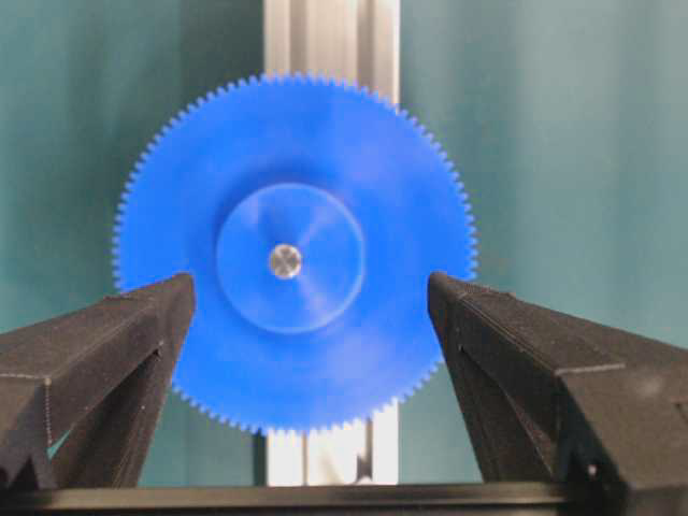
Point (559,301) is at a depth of 32.6 centimetres.
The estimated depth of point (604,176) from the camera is 32.3 centimetres.
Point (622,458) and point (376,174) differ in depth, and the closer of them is point (622,458).
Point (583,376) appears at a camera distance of 9.6 centimetres.
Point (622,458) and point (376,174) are 19.9 centimetres apart.
